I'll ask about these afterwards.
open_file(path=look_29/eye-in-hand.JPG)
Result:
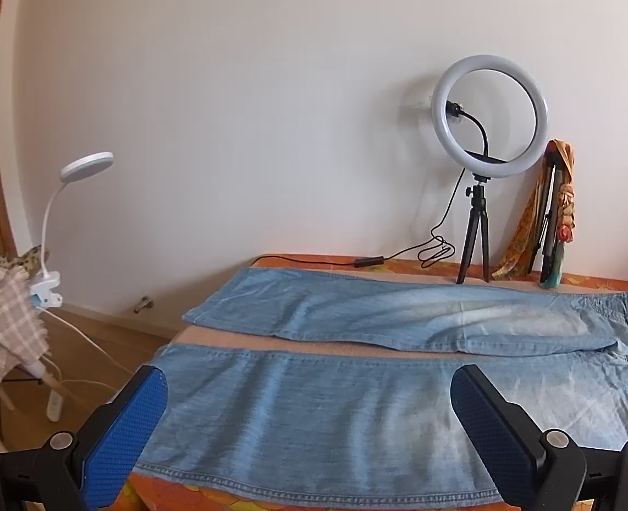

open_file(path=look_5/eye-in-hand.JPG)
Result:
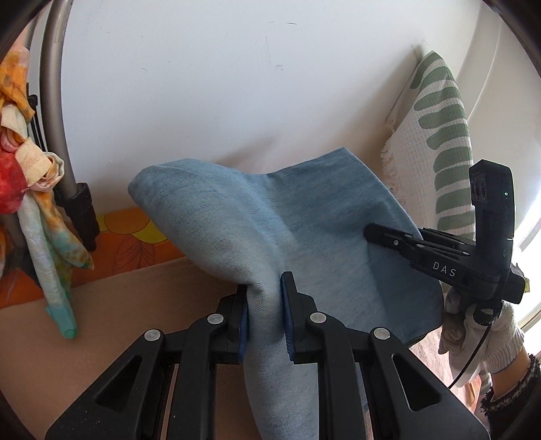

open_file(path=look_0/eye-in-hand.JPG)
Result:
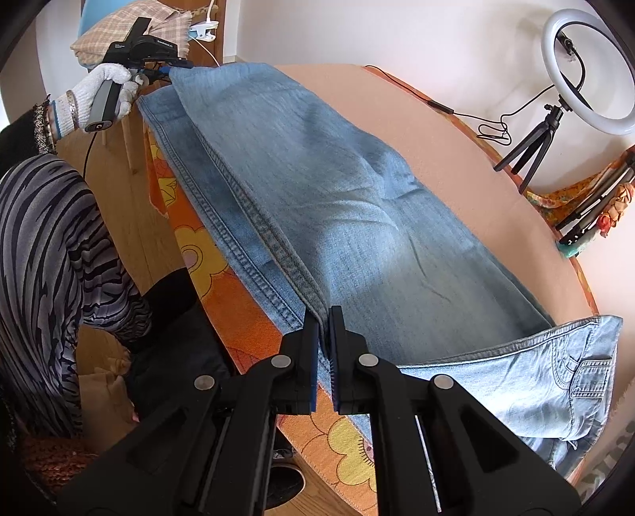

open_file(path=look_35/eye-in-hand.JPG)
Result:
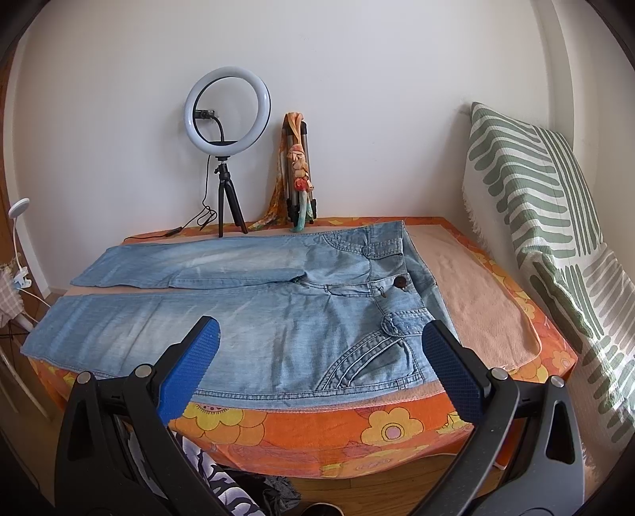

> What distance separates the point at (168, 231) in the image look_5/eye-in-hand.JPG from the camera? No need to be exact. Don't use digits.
Eleven centimetres
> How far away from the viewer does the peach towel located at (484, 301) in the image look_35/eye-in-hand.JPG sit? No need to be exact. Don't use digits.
Thirty-nine centimetres
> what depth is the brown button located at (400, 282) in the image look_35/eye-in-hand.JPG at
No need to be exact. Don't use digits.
Forty-three centimetres
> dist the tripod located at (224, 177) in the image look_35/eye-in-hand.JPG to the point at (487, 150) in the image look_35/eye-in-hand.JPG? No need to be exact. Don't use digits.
Seventy-seven centimetres
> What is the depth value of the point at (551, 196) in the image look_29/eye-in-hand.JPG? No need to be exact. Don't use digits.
Sixty-three centimetres
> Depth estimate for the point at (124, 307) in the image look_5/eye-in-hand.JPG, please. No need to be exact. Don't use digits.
Thirteen centimetres
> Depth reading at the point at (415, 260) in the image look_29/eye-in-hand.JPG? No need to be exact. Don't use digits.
Eighty-one centimetres
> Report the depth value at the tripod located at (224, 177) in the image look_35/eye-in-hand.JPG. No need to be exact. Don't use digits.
Sixty-two centimetres
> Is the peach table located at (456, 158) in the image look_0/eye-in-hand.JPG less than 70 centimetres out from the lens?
Yes
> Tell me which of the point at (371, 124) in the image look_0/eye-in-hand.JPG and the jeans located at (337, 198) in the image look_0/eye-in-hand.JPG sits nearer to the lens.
The jeans located at (337, 198) in the image look_0/eye-in-hand.JPG
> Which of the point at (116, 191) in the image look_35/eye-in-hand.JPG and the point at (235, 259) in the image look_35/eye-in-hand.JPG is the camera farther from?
The point at (116, 191) in the image look_35/eye-in-hand.JPG
